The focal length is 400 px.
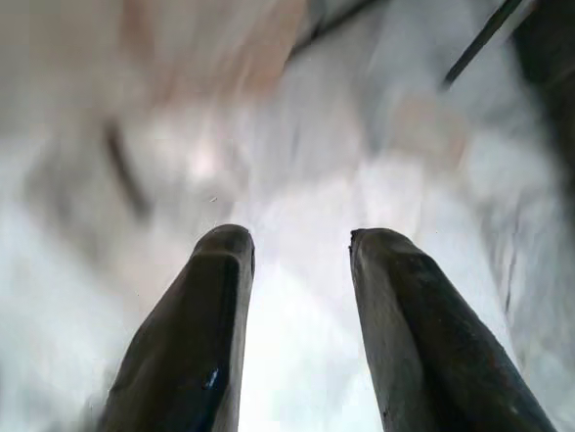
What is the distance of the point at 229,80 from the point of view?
0.455 meters

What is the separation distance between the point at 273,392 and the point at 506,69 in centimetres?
80.5

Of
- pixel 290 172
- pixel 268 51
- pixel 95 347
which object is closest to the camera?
pixel 268 51

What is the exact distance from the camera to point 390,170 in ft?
2.540

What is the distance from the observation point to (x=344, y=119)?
30.50 inches

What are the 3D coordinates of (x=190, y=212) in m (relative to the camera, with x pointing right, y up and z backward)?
(-0.165, 0.007, -0.665)

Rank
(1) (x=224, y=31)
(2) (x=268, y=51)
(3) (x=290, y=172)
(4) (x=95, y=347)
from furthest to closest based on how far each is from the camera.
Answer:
(3) (x=290, y=172), (4) (x=95, y=347), (2) (x=268, y=51), (1) (x=224, y=31)

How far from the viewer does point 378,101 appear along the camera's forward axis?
2.602ft

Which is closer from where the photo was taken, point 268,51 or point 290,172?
point 268,51

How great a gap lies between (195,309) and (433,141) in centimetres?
81.6

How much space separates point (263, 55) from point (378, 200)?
0.416m

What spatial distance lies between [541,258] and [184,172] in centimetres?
72.3

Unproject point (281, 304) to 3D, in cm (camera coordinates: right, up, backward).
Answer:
(-1.1, -14.9, -67.3)

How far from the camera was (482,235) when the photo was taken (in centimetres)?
79.0

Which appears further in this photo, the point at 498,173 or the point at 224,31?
the point at 498,173

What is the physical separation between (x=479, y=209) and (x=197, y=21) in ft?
2.207

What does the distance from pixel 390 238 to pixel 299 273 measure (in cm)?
60.7

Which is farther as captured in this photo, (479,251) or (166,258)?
(479,251)

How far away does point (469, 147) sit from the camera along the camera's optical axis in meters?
0.811

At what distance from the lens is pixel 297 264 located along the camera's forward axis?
2.264ft

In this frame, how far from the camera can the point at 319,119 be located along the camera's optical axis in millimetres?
764

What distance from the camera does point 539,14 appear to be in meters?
0.812

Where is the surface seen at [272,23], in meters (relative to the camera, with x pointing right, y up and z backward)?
(-0.015, 0.183, -0.371)
